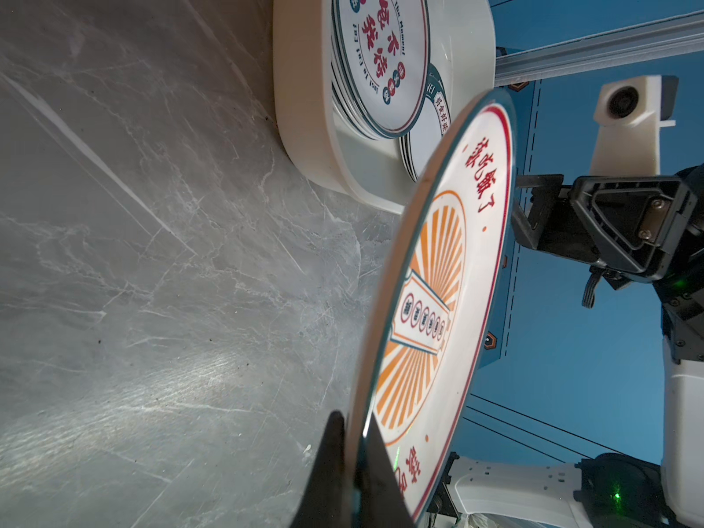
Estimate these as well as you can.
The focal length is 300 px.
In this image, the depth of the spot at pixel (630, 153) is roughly 24 cm.
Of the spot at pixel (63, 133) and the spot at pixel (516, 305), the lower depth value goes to the spot at pixel (63, 133).
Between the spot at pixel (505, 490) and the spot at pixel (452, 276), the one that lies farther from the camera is the spot at pixel (505, 490).
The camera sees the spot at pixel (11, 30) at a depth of 15 cm.
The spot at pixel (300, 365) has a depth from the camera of 36 cm.
